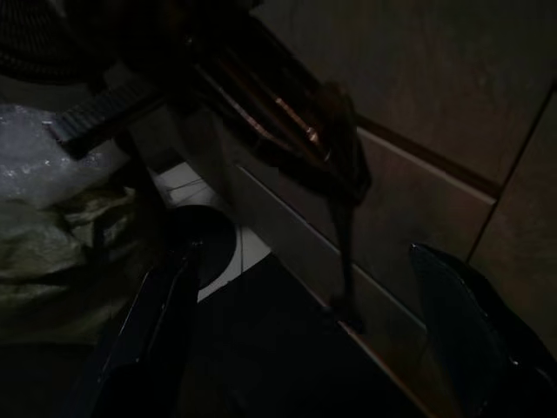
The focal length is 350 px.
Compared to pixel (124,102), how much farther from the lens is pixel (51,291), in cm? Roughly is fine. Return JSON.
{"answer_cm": 54}
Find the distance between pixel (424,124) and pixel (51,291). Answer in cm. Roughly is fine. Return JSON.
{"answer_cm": 71}
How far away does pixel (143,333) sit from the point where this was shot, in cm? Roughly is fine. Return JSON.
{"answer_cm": 7}
